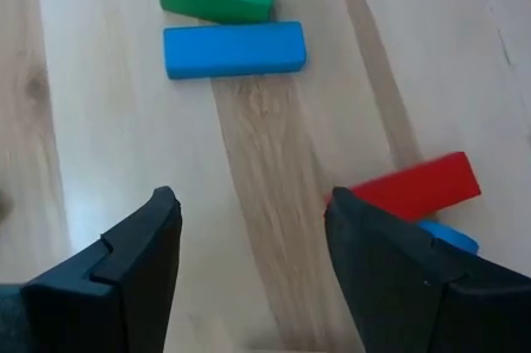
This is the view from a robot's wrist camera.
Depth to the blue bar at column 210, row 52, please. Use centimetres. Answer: 20.4
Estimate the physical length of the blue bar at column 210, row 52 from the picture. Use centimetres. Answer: 7.5
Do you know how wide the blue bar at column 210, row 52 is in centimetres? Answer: 2.6
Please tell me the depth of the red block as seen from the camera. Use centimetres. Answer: 19.7
